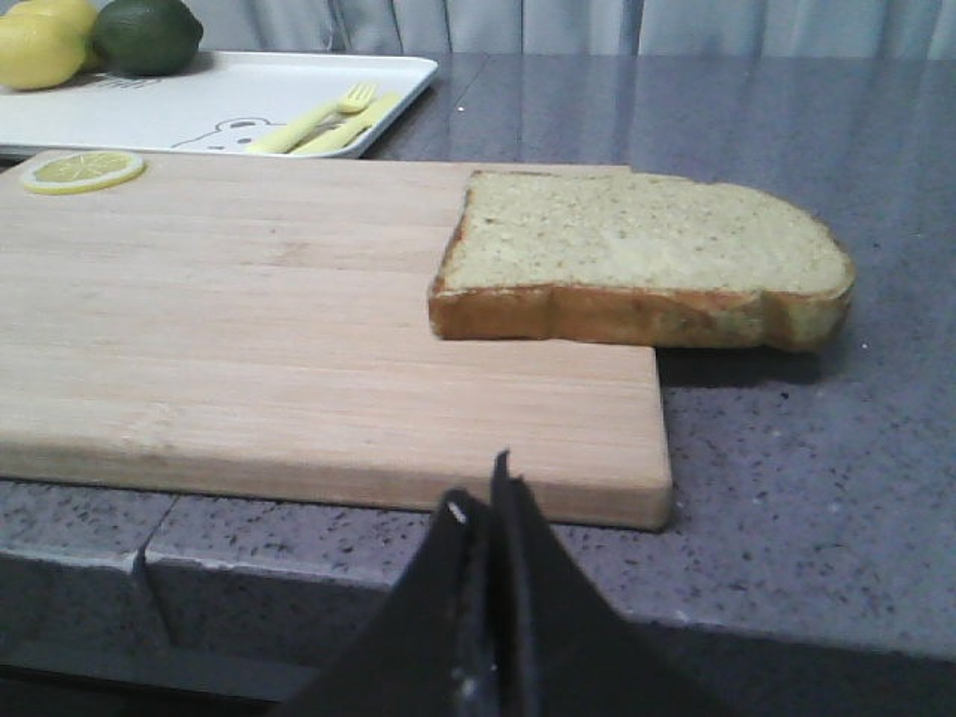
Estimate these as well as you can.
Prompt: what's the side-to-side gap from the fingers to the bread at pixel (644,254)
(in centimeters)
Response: Right by 5.6 centimeters.

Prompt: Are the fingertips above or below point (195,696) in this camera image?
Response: Above.

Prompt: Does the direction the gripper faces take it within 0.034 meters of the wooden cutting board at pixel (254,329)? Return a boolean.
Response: False

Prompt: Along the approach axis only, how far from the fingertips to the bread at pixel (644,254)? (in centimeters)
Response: 15.7 centimeters.

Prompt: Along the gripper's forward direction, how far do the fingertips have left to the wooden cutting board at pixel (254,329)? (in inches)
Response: 5.5 inches.

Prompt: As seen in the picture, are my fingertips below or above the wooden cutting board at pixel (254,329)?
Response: Below.

